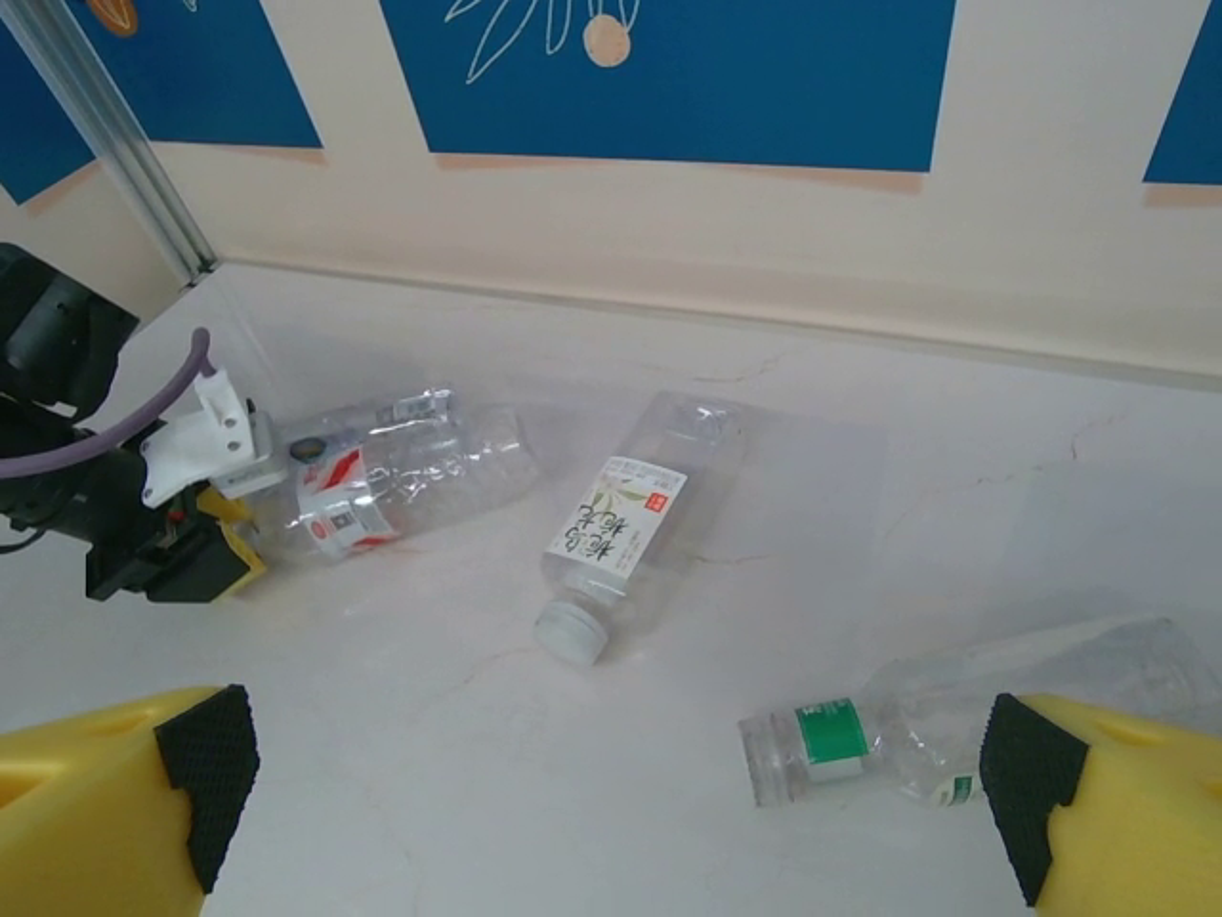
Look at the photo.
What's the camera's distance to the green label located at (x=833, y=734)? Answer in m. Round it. It's roughly 0.34 m from the lens.
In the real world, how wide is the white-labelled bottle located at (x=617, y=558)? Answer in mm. 80 mm
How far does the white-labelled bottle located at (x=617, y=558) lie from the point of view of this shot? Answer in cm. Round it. Maybe 42 cm.
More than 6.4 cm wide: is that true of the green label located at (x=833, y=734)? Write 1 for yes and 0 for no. 0
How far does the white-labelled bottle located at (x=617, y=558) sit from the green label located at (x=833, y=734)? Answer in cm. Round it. Roughly 15 cm.
